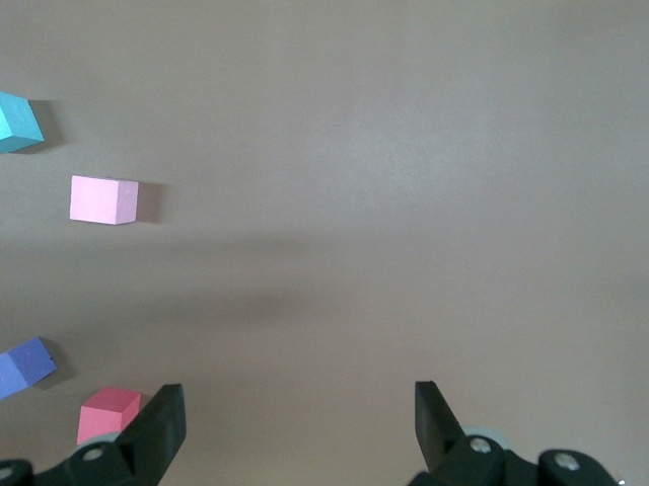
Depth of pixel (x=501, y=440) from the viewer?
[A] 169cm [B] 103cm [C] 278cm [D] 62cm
[D]
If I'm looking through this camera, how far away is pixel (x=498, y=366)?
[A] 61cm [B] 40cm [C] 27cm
[A]
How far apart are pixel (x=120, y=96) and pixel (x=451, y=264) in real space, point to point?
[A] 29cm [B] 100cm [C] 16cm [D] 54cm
[D]
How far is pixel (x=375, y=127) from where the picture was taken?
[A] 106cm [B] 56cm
[B]
